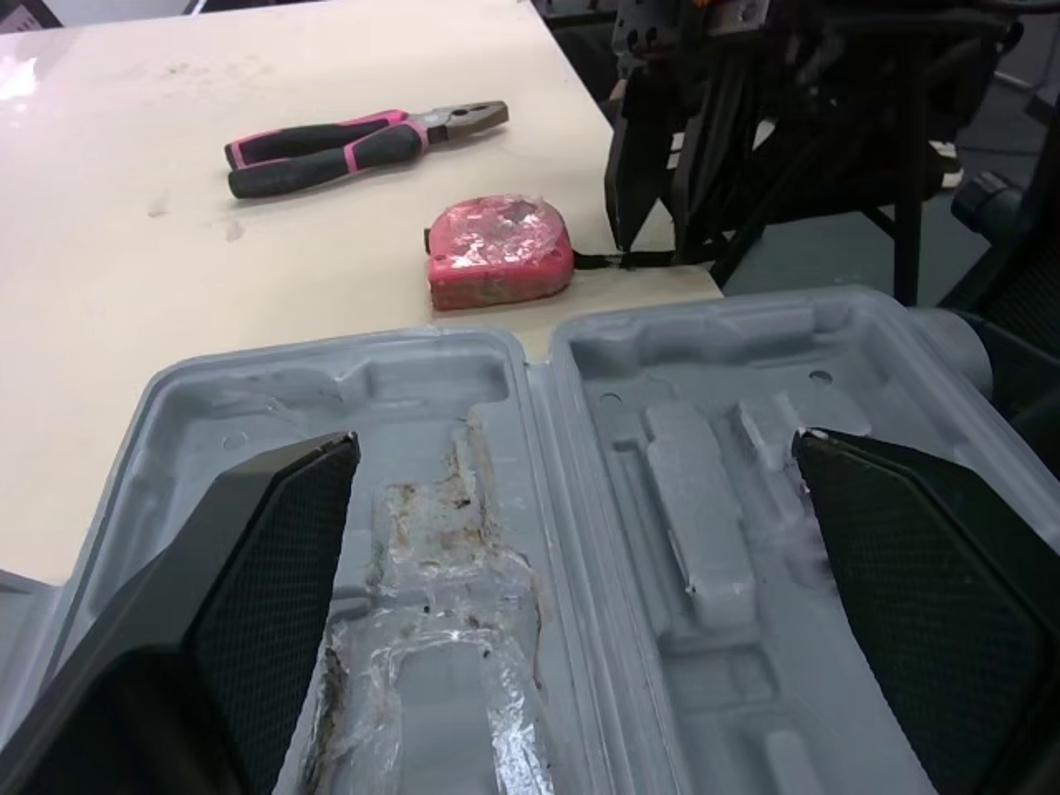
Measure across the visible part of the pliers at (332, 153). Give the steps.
Actual span ≈ 14.4 cm
Edges: (235, 170), (500, 124)
Span in the image = sqrt((500 - 235)^2 + (170 - 124)^2) = 269 px
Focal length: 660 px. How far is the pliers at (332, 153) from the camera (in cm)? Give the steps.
Distance = focal length * actual span / span in the image = 660 * 14.4 / 269 = 35.3 cm
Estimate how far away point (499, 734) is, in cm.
14.3
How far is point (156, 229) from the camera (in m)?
0.323
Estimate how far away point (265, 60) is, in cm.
49.3
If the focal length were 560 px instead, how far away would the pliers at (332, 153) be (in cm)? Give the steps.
Distance = focal length * actual span / span in the image = 560 * 14.4 / 269 = 30.0 cm
